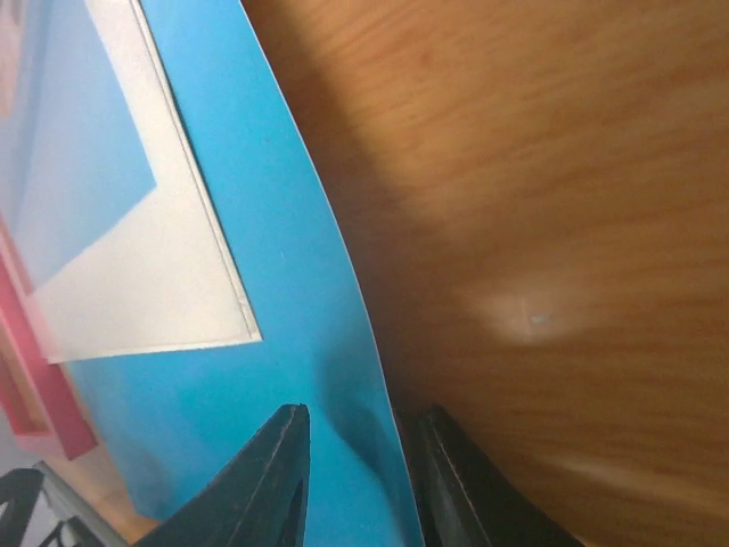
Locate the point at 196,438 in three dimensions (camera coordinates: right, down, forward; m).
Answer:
(-0.068, 0.069, 0.184)

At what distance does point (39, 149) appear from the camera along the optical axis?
0.205 meters

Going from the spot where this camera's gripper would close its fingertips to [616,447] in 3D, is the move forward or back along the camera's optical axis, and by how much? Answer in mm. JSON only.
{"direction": "back", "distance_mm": 25}

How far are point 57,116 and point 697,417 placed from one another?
0.219 m

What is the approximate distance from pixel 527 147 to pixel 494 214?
0.038 feet

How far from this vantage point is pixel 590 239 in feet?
0.209

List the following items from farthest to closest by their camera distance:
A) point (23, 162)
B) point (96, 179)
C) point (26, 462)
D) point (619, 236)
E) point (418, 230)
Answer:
point (26, 462) → point (23, 162) → point (96, 179) → point (418, 230) → point (619, 236)

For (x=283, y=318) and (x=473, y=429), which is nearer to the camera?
(x=473, y=429)

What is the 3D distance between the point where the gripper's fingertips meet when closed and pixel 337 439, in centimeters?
2.1

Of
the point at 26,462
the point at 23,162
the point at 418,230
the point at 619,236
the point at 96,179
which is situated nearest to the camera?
the point at 619,236

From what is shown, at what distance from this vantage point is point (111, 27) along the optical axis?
12.5 cm

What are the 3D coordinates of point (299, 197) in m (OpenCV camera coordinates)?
(-0.013, -0.016, 0.097)

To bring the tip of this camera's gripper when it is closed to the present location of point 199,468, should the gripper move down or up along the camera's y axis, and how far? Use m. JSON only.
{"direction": "down", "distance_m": 0.053}

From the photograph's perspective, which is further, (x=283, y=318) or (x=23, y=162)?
(x=23, y=162)

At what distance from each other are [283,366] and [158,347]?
8.5 cm

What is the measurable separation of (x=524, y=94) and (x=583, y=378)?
4.5 cm

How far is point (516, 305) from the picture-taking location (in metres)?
0.074

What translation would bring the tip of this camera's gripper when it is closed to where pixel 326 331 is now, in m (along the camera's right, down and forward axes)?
(-0.009, -0.020, 0.009)

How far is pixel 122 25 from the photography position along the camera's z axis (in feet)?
0.398

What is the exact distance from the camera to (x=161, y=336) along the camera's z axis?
0.571 feet

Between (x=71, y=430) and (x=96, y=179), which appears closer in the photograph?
(x=96, y=179)

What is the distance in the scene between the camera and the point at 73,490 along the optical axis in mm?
491

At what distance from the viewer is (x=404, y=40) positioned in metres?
0.073

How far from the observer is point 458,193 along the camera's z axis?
7.5 cm

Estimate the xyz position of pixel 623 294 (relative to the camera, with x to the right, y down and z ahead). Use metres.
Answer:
(0.037, 0.003, 0.063)

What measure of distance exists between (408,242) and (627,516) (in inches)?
2.32

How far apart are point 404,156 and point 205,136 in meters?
0.058
